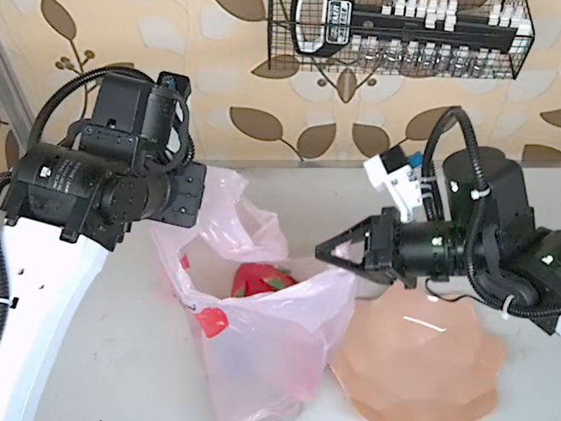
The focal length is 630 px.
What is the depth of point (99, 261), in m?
0.468
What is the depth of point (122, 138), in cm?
50.3
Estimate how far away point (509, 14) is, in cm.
82.4
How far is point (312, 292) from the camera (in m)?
0.657
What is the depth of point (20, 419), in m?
0.430
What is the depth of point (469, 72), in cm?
90.2
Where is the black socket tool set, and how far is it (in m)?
(325, 15), 0.850 m
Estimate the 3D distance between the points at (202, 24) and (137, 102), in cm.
57.8
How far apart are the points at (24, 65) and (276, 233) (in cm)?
62.2
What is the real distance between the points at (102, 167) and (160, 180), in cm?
11.1
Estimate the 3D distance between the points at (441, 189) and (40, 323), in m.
0.352
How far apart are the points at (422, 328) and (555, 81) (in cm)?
51.0
